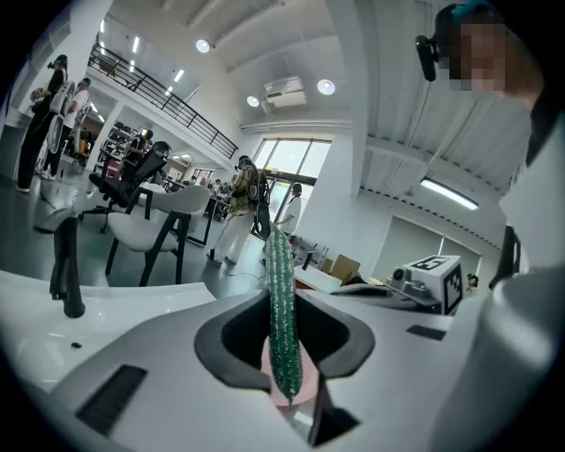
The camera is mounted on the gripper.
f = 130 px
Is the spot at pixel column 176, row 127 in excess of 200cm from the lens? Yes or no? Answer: Yes.
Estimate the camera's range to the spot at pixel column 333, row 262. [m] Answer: 3.405
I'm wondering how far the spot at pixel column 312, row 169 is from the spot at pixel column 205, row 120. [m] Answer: 4.850
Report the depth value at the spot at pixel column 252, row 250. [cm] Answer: 314.0
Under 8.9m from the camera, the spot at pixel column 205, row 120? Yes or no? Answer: Yes.
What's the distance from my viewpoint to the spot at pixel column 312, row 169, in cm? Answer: 451.2
